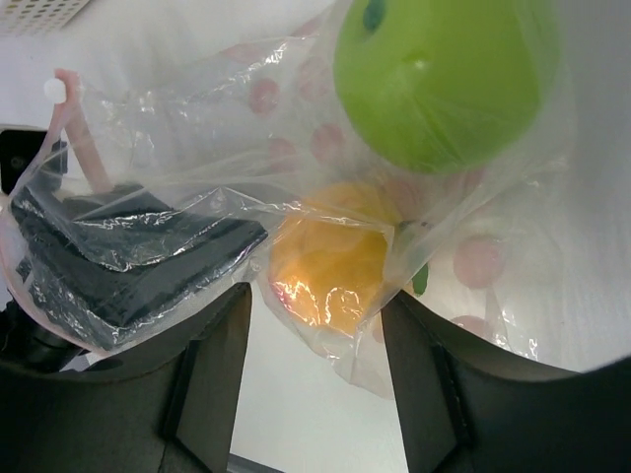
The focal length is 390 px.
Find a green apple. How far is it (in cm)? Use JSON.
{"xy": [444, 81], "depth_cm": 16.7}
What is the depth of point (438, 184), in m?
0.196
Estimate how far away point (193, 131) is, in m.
0.307
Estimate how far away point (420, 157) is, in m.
0.184
